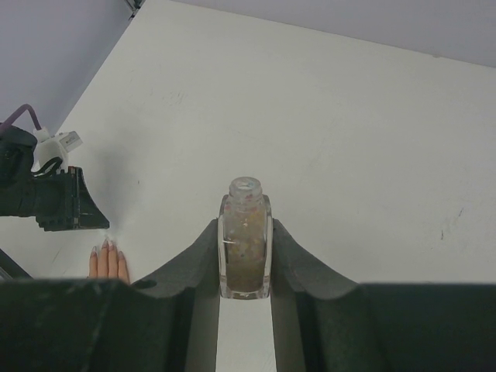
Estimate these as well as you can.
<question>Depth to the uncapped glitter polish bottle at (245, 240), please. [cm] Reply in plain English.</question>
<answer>From where the picture was taken, the uncapped glitter polish bottle at (245, 240) is about 11.3 cm away.</answer>
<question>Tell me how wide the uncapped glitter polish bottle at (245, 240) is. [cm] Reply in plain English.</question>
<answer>The width of the uncapped glitter polish bottle at (245, 240) is 2.1 cm.</answer>
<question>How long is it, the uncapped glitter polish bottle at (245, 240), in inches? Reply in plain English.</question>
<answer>A ruler laid along the uncapped glitter polish bottle at (245, 240) would read about 1.9 in.</answer>
